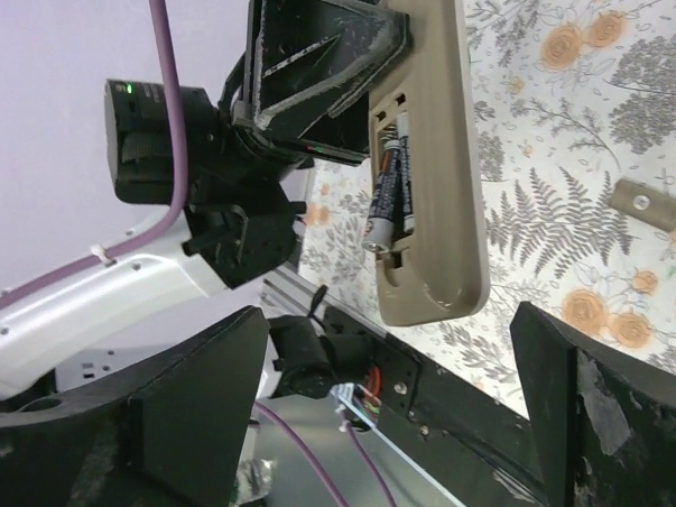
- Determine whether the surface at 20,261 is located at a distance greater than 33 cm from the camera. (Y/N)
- Y
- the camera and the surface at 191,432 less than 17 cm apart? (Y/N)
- Y
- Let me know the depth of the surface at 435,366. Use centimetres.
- 53 cm
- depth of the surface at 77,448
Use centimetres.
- 6 cm
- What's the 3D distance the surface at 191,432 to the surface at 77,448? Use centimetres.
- 4 cm
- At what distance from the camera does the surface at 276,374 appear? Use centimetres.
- 51 cm
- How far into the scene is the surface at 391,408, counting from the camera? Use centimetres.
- 58 cm
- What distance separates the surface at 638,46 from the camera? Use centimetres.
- 36 cm
